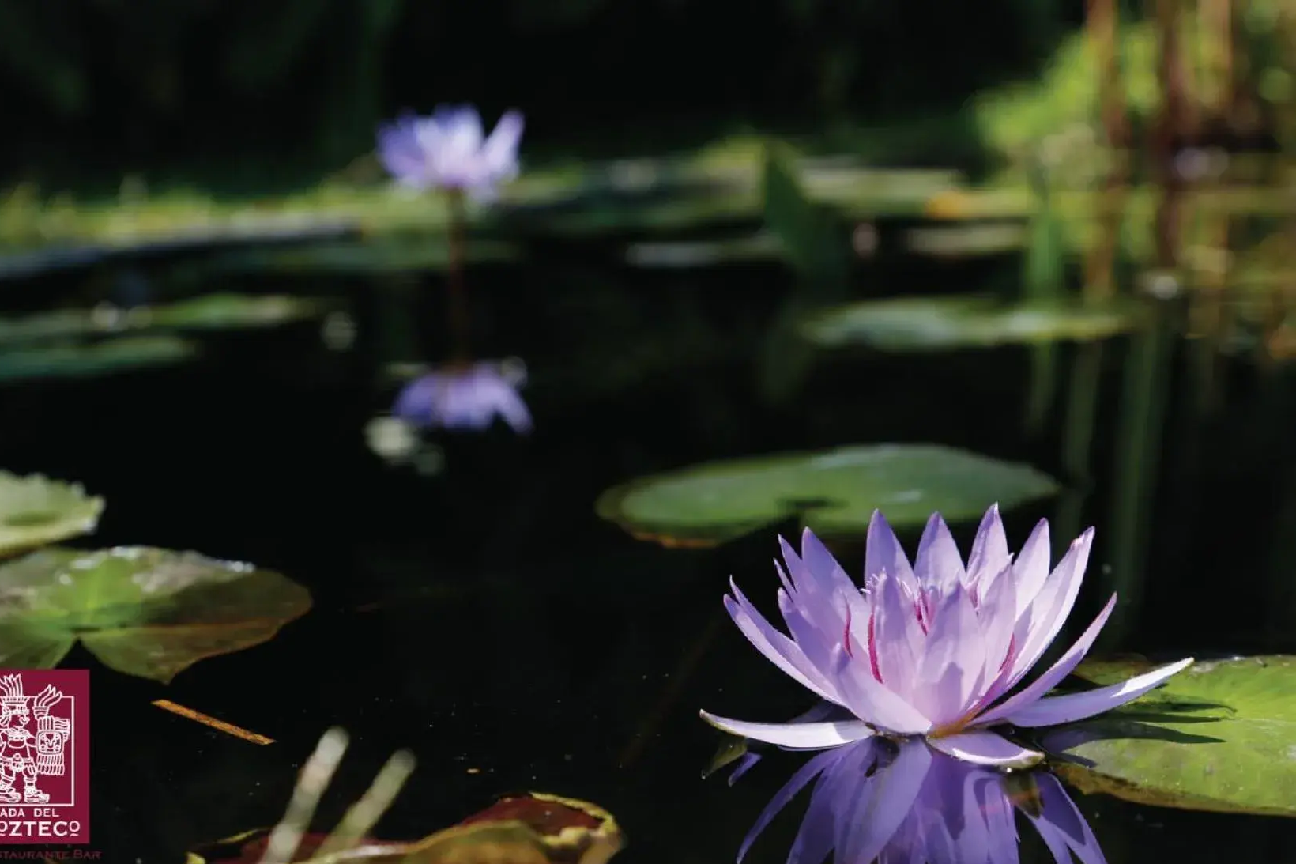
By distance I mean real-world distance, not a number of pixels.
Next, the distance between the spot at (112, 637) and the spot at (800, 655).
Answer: About 26.1 centimeters, straight-line.
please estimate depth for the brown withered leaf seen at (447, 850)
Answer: 63.5 centimeters or so.
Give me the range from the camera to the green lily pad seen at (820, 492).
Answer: Looks like 96.4 centimeters.
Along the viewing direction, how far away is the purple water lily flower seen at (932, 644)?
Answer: The purple water lily flower seen at (932, 644) sits about 66.4 centimeters away.
